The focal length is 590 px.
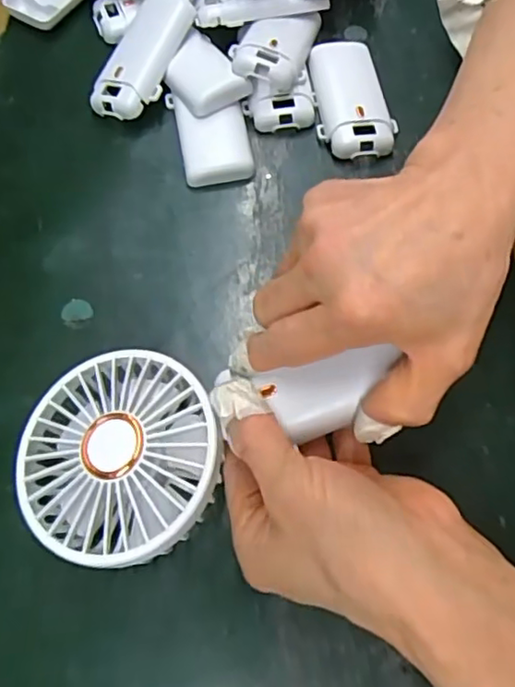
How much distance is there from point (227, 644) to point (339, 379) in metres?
0.123

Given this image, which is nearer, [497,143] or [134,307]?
[497,143]

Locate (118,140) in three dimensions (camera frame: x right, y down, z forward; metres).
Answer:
(-0.091, -0.133, 0.370)

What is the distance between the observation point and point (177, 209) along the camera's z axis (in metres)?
0.355

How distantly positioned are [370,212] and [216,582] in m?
0.181

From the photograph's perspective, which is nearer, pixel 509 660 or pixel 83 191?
pixel 509 660

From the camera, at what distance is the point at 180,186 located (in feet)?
1.188

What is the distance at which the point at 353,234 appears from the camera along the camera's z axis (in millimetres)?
218

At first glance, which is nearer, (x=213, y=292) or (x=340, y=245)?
(x=340, y=245)

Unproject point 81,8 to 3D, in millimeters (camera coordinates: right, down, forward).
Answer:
(-131, -246, 400)

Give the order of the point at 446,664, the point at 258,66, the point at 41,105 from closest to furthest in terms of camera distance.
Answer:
the point at 446,664, the point at 258,66, the point at 41,105

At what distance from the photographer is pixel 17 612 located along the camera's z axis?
0.951 feet

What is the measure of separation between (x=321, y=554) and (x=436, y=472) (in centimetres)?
11.2

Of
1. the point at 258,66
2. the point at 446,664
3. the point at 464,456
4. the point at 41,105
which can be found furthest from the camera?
the point at 41,105

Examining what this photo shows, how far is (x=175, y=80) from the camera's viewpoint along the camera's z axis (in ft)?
1.186

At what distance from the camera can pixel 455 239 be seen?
214 mm

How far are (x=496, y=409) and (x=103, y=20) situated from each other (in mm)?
361

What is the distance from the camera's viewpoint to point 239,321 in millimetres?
332

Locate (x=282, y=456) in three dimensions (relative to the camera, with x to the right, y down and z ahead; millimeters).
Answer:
(10, 40, 238)

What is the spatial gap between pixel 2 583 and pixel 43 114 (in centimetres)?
27.5

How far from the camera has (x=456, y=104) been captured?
0.801ft

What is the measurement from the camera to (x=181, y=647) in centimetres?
28.7

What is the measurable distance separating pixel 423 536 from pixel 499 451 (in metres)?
0.111
